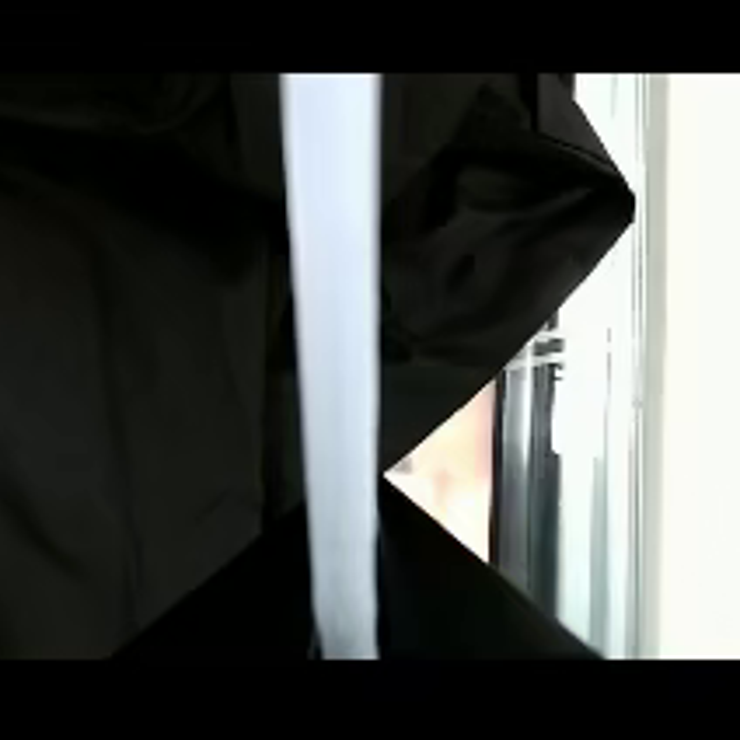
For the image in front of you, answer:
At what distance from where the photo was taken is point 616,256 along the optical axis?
1.149 feet

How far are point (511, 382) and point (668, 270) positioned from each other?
0.090 metres

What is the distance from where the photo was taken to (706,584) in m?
0.355

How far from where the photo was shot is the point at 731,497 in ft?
1.185

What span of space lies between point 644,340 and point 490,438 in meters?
0.082

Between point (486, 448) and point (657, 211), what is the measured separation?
0.129 metres

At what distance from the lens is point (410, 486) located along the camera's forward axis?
0.313 metres

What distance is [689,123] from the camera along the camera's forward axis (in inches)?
14.51

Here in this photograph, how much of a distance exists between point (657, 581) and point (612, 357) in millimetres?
94

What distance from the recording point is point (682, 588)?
1.151ft

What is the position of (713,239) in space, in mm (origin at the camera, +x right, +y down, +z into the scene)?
(148, -56, 368)

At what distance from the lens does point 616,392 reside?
0.346 m

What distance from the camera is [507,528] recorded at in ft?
1.072

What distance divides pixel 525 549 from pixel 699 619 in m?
0.086

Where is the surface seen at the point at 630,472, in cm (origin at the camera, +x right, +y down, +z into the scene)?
(10.6, 4.2, 34.7)

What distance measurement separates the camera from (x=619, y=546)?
0.343 meters

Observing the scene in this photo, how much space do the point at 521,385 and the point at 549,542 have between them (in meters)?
0.063

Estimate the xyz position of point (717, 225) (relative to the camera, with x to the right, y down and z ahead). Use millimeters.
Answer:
(150, -63, 369)
